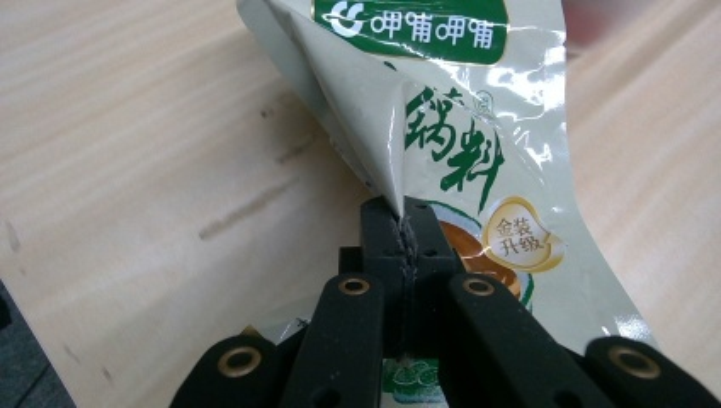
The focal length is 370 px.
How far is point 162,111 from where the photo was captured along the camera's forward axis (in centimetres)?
17.1

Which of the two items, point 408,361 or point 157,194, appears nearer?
point 408,361

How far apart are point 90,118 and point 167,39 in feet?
0.175

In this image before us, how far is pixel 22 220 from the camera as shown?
14.9 cm

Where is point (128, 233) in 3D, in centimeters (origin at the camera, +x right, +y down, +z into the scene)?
(-9.5, 1.3, 15.1)

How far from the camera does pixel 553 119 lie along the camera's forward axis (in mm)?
138

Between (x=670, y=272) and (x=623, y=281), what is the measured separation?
2.6cm

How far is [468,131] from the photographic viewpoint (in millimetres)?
116

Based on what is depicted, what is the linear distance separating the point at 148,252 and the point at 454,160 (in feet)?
0.412

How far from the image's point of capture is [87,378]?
0.441ft

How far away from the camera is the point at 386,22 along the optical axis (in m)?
0.114

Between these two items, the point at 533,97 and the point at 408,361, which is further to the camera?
the point at 533,97

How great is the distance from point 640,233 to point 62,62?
0.952ft

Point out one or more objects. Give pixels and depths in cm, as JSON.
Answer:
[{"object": "pouch", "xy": [459, 119], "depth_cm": 11.6}]

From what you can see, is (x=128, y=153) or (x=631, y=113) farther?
(x=631, y=113)

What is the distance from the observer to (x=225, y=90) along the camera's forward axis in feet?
0.581

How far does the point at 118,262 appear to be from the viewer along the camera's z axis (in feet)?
0.484

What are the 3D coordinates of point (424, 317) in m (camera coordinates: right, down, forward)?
(0.014, 0.025, 0.081)
